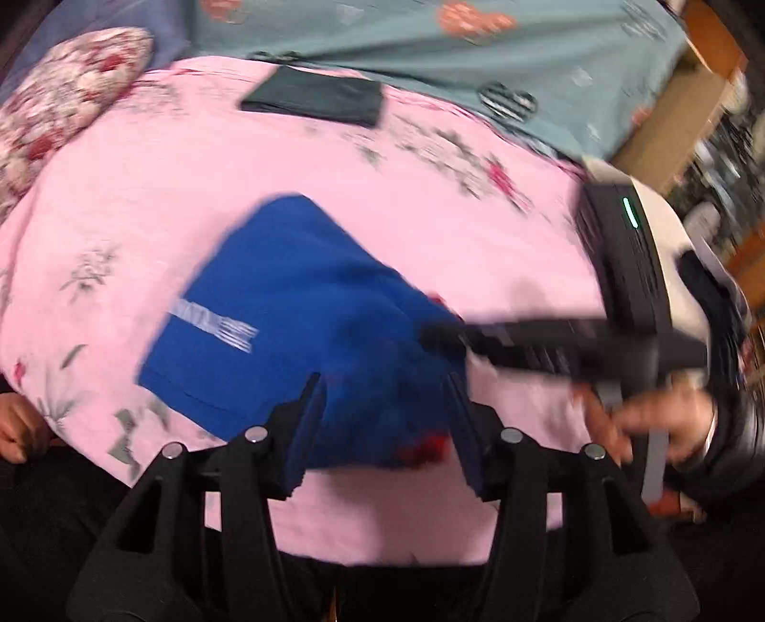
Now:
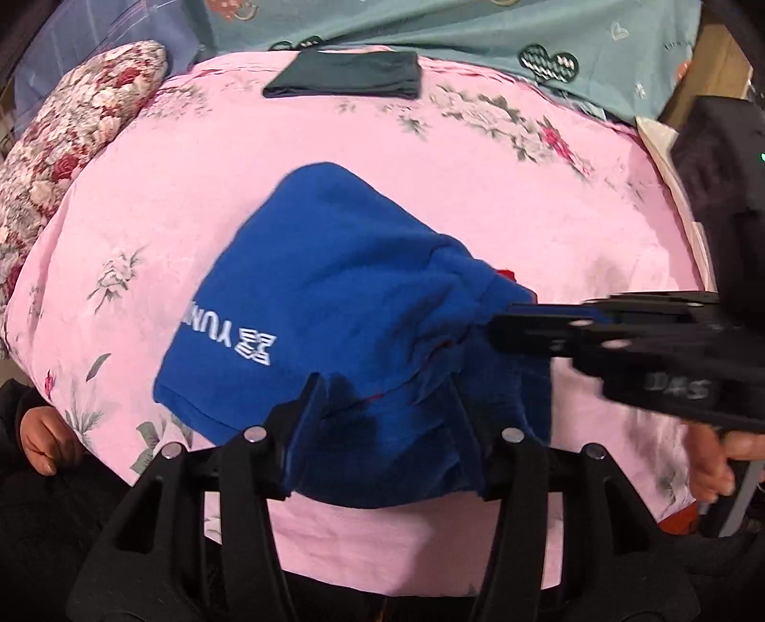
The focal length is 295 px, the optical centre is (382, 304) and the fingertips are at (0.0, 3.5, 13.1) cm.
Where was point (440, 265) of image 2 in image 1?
[381, 288]
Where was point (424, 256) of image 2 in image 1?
[370, 281]
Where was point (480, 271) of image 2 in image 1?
[415, 297]
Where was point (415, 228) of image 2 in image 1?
[364, 258]
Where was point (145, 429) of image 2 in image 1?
[122, 415]
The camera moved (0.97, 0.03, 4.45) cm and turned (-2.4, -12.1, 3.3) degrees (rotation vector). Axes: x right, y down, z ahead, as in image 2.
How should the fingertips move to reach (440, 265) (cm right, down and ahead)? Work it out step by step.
Same point in image 1: (381, 288)
Lens distortion: small
Without the rotation = (381, 288) rotated by (2.4, 12.1, -3.3) degrees = (443, 273)
Parallax in y = 273 - 265 = 8 px, too small to triangulate
Estimated depth ~ 15.3 cm
Right of the camera = (x - centre x) * depth / focal length = (440 - 382) * 15.3 / 295 = 3.0 cm
Down from the camera = (y - centre y) * depth / focal length = (265 - 304) * 15.3 / 295 = -2.0 cm
Offset = (right, down, depth) - fingertips = (3.0, -2.0, 15.3) - (0.0, 3.5, 13.1) = (3.0, -5.5, 2.2) cm
Would the fingertips close on that exact spot? no
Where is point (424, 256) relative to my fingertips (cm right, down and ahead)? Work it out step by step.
Same point in image 1: (370, 281)
Lens distortion: small
Without the rotation = (370, 281) rotated by (2.4, 12.1, -3.3) degrees = (431, 267)
Parallax in y = 267 - 256 = 11 px
Pixels from centre = 267 - 304 = -37 px
Depth = (focal length * move down - pixels from centre * move ahead) / parallax = (295 * 0.03 - (-37) * 4.45) / 11 = (8.85 - (-164.65)) / 11 = 173.5 / 11 = 15.8 cm
Right of the camera = (x - centre x) * depth / focal length = (424 - 382) * 15.8 / 295 = 2.2 cm
Down from the camera = (y - centre y) * depth / focal length = (256 - 304) * 15.8 / 295 = -2.6 cm
Offset = (right, down, depth) - fingertips = (2.2, -2.6, 15.8) - (0.0, 3.5, 13.1) = (2.2, -6.1, 2.7) cm
Would the fingertips close on that exact spot? no
